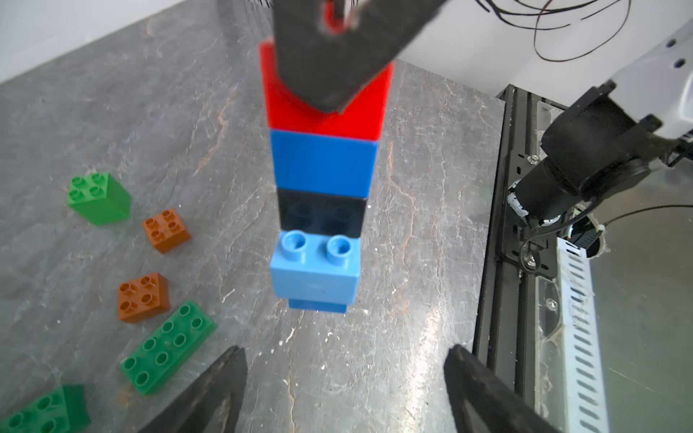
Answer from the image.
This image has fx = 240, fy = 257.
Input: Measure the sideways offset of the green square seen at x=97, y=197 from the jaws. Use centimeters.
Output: left 24.4
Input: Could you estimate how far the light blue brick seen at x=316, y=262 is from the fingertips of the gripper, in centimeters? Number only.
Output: 3.9
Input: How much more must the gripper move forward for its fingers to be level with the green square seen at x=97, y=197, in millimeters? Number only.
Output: 160
